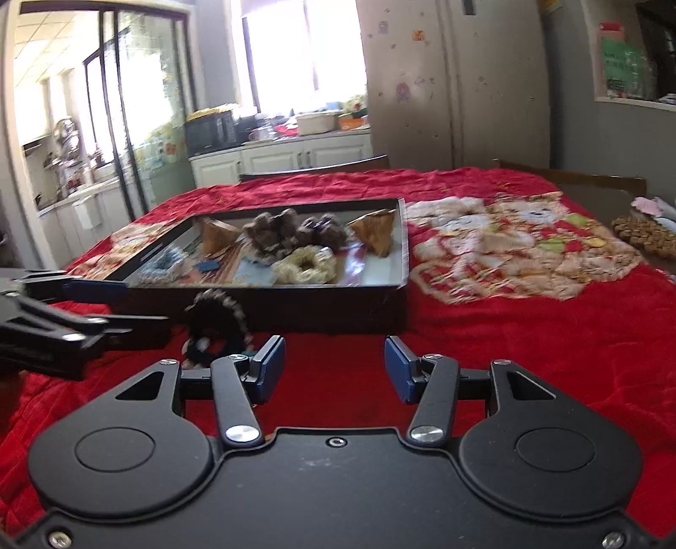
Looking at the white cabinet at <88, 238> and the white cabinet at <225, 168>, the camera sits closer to the white cabinet at <225, 168>.
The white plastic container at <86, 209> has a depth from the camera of 221 cm.
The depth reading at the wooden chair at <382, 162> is 81 cm.
